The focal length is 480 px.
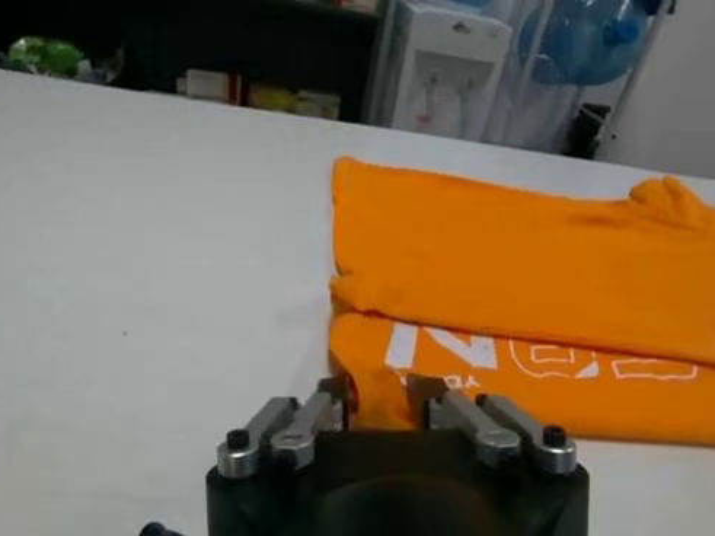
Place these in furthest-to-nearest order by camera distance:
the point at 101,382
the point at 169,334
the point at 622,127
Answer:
the point at 622,127 → the point at 169,334 → the point at 101,382

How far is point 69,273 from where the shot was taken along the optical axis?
27.8cm

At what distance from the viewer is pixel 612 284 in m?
0.361

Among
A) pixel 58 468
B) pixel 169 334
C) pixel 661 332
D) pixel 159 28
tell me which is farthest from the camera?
pixel 159 28

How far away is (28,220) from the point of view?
1.033 ft

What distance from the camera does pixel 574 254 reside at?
395 millimetres

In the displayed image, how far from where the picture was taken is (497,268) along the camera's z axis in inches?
13.96

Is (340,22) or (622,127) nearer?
(340,22)

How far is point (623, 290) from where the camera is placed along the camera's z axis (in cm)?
35.7

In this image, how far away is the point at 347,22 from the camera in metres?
1.597

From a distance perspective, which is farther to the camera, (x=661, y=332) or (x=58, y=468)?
(x=661, y=332)

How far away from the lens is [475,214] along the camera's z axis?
16.81 inches

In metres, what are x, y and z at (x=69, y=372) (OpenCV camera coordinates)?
(-0.134, 0.048, 0.220)

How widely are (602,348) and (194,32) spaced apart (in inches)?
67.24

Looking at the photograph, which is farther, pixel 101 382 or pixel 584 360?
pixel 584 360

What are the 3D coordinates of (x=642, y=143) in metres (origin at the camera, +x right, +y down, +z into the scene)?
(1.176, -0.511, 1.956)

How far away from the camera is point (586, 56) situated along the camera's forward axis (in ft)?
4.479

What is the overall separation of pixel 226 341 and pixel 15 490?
10.6 cm

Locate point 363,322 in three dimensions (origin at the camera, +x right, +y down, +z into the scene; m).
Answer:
(0.003, 0.031, 0.275)

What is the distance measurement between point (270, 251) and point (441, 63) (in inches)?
48.82

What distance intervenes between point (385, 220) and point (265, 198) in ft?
0.328

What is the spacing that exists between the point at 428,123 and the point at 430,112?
0.106 feet

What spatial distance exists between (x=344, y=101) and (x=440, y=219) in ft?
4.720
